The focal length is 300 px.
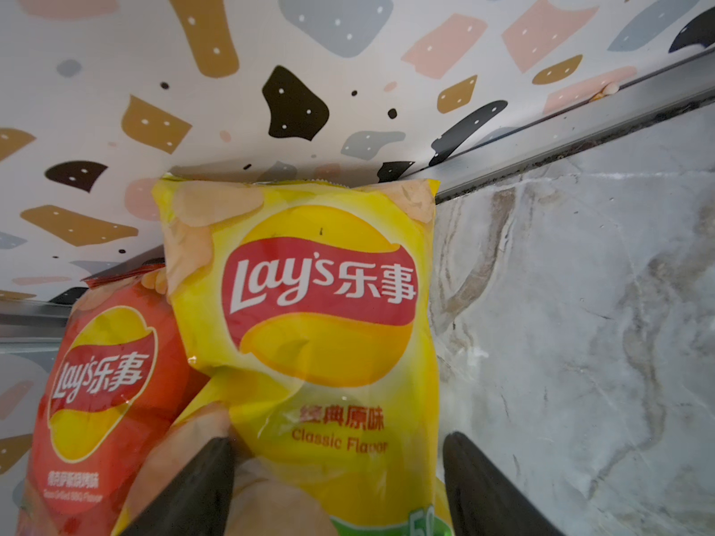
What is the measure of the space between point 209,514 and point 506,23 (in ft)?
0.650

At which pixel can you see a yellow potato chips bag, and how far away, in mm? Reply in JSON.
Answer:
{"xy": [313, 324], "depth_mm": 102}

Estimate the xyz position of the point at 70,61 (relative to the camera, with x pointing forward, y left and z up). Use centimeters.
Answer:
(9.1, 9.2, 6.2)

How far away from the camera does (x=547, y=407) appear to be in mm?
164

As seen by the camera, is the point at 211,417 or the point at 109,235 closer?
the point at 211,417

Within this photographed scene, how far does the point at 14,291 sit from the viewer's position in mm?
216

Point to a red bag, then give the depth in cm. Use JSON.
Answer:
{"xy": [99, 395], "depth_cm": 15.0}

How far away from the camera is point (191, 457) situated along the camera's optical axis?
3.26 inches

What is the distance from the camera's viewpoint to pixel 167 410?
146mm

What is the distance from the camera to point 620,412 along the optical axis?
157 millimetres

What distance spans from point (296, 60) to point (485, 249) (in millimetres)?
138

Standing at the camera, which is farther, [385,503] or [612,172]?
[612,172]

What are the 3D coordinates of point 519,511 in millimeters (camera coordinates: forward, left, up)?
(64, -34, -48)

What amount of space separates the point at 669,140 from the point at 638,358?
11.4 centimetres

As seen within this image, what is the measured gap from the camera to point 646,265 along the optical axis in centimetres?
16.7

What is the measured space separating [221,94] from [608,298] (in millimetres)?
210

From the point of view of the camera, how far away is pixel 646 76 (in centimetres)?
19.4

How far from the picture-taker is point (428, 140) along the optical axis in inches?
7.47

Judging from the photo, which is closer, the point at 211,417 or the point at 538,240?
the point at 211,417
